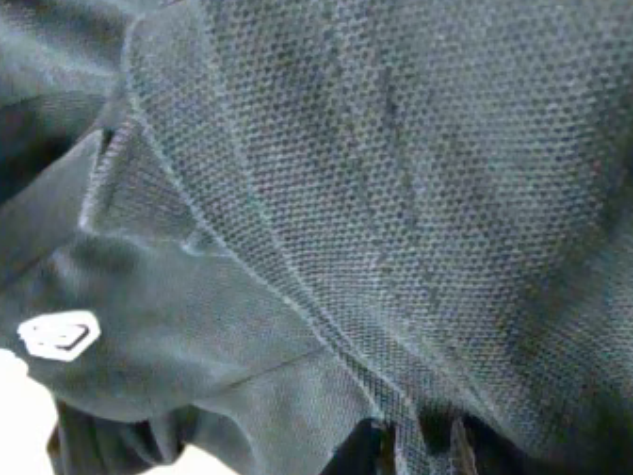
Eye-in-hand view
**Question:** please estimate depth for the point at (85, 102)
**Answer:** Roughly 0.144 meters.

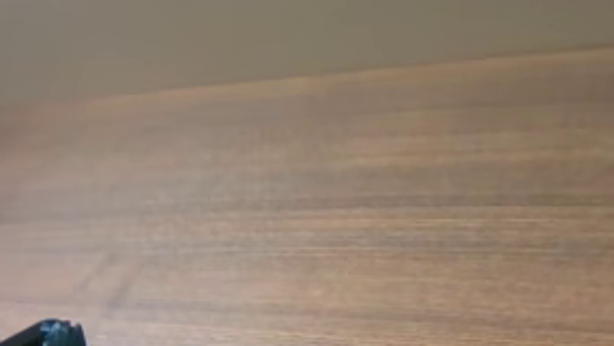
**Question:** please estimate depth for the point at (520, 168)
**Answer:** Roughly 0.457 meters.

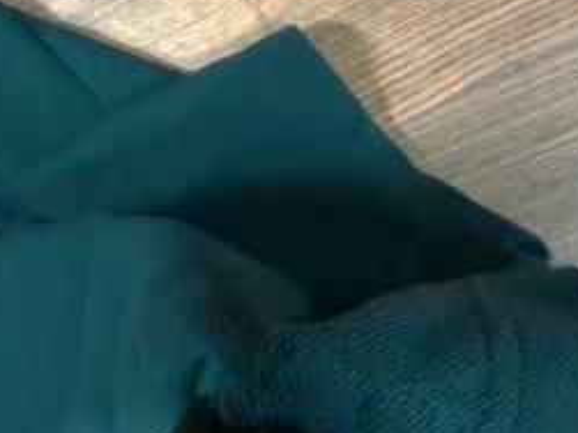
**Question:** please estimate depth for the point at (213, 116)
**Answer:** Roughly 0.306 meters.

